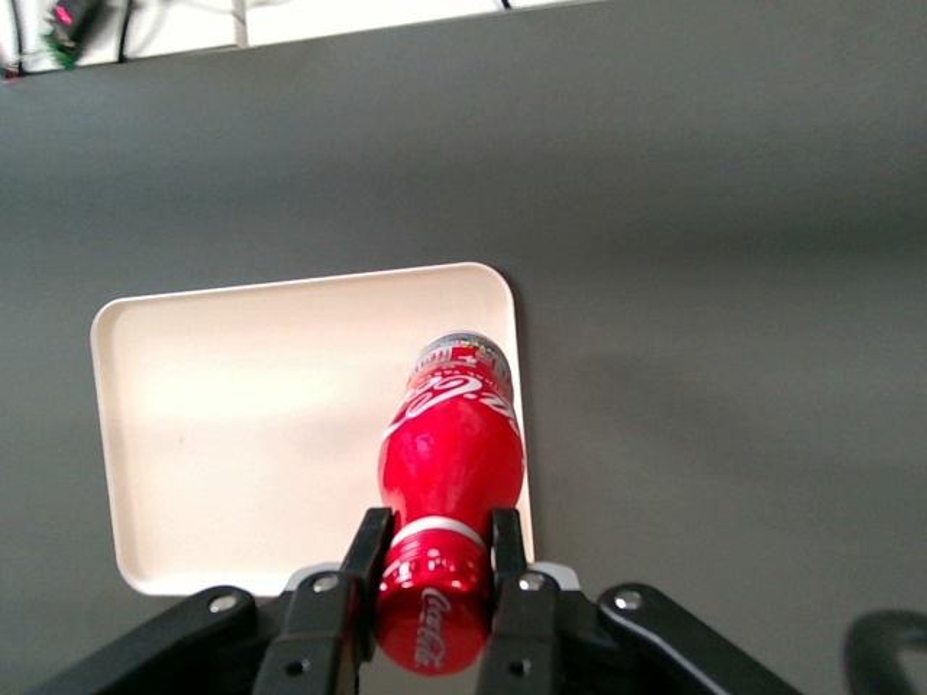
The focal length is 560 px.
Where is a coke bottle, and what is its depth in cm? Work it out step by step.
Position in the image: (449, 477)
Opposite edges: (383, 501), (515, 504)
Size in the image = √((515 − 383)² + (504 − 501)²) = 132 px
Real size ≈ 3.7 cm
Distance from the camera = focal length × real size ÷ size in the image = 560 × 3.7 ÷ 132 = 15.7 cm
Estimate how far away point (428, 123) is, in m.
0.44
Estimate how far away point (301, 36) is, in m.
0.45
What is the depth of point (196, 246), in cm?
47.5
